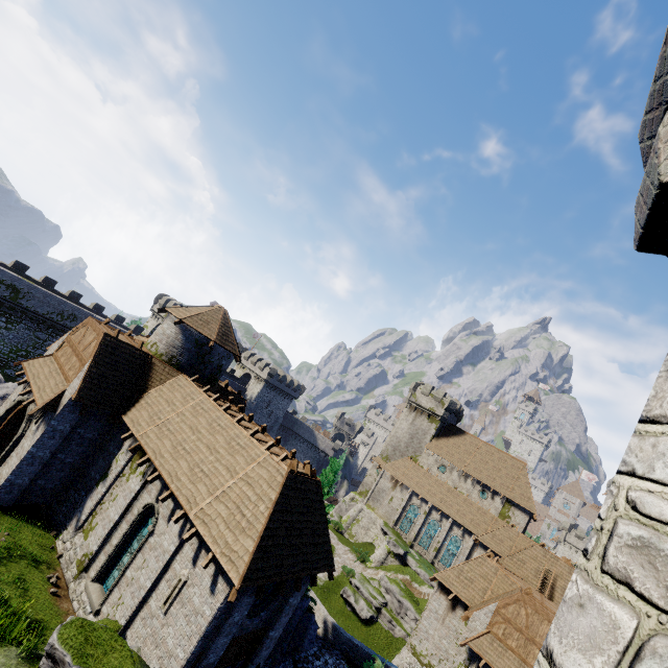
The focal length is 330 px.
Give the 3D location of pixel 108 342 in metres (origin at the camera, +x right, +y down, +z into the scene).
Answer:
(-12.45, 0.49, 18.41)

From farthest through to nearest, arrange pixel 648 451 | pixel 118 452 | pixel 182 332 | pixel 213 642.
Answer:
pixel 182 332 > pixel 118 452 > pixel 213 642 > pixel 648 451

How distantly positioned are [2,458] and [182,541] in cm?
1114

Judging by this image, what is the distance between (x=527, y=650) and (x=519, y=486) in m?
27.3

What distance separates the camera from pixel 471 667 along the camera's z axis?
20.8m

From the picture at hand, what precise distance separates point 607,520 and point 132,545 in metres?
18.5

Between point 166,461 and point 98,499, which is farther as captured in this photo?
point 98,499

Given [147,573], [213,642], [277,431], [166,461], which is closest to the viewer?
[213,642]

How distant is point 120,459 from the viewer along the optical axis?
56.1ft

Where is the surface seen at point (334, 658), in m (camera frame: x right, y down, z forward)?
(0.03, 19.60, 20.20)

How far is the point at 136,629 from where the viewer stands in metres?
12.5

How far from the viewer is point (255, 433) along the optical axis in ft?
55.0

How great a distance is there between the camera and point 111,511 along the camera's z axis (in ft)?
51.5

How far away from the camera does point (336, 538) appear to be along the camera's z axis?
1681 inches

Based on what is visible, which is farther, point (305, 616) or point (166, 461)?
point (305, 616)

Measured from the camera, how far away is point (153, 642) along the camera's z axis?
472 inches

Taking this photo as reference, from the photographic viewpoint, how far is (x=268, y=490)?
45.3 feet

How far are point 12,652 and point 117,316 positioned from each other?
144ft

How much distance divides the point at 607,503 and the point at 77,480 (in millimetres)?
23367

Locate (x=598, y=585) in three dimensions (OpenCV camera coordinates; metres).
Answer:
(1.59, 1.50, 2.00)

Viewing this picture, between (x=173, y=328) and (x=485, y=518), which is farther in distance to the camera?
(x=485, y=518)

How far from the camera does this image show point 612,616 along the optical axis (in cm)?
185

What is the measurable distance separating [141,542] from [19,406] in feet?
38.8
